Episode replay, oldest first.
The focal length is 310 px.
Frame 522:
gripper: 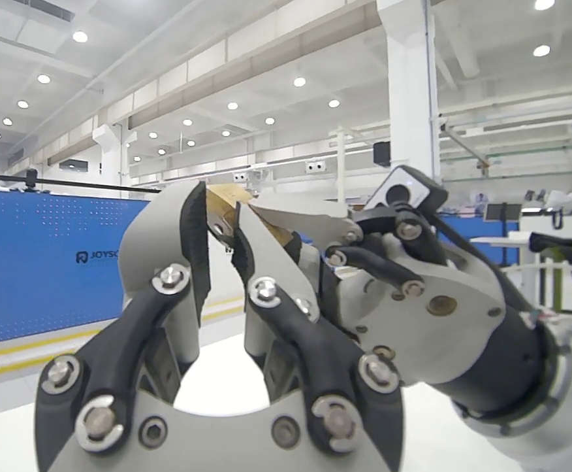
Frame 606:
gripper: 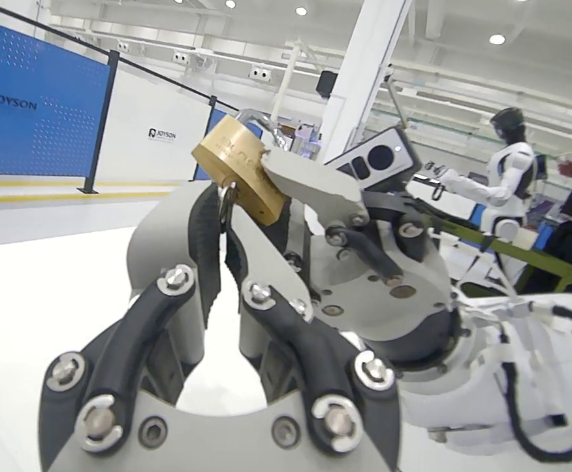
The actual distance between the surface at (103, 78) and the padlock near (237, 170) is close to 245.1 cm.
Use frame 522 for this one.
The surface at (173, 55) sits 483.9 cm from the camera.
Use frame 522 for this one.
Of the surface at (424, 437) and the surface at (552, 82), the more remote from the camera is the surface at (552, 82).
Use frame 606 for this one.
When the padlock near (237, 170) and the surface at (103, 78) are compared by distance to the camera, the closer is the padlock near (237, 170).
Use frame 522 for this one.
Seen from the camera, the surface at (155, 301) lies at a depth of 8.9 cm.
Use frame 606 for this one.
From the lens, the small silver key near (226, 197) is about 13.5 cm away.
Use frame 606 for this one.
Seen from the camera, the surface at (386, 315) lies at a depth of 20.3 cm.
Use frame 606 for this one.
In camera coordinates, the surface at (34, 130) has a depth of 171.5 cm.
